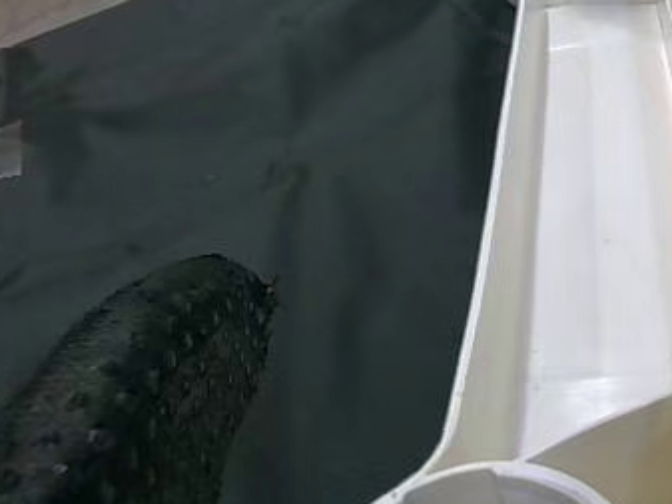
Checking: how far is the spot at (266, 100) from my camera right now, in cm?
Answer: Close to 35 centimetres.
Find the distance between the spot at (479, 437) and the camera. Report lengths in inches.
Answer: The camera is 6 inches from the spot at (479, 437).
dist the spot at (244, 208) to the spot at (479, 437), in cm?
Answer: It's about 15 centimetres.
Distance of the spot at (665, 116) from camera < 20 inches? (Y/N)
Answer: Y.
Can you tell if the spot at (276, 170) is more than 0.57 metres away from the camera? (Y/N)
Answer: N.
